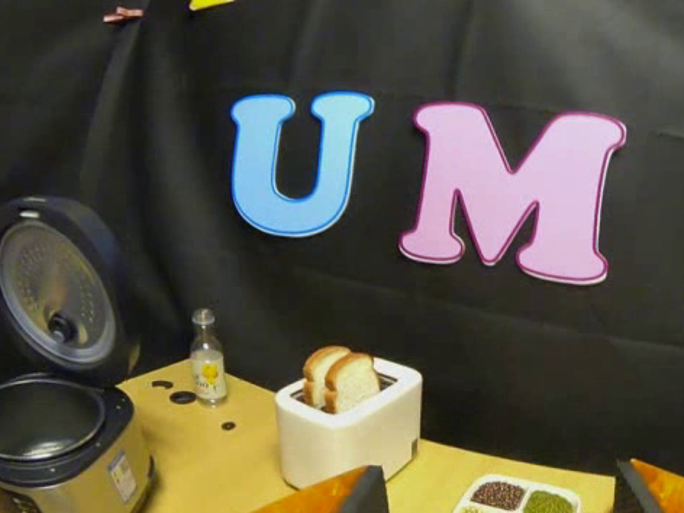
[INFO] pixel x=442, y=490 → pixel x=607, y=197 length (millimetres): 557
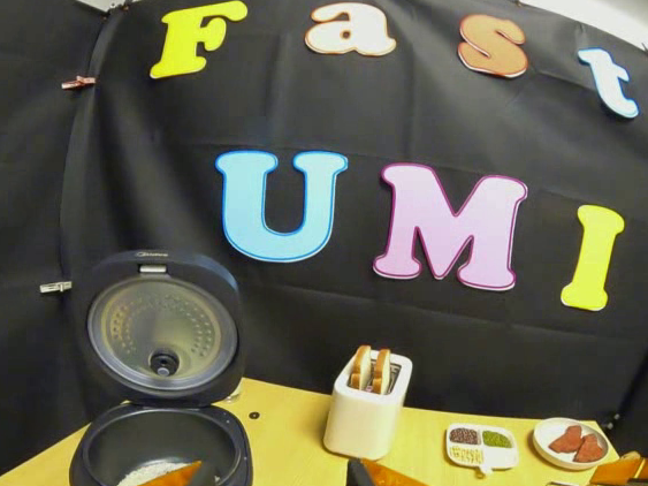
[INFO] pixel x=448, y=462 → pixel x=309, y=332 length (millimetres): 508
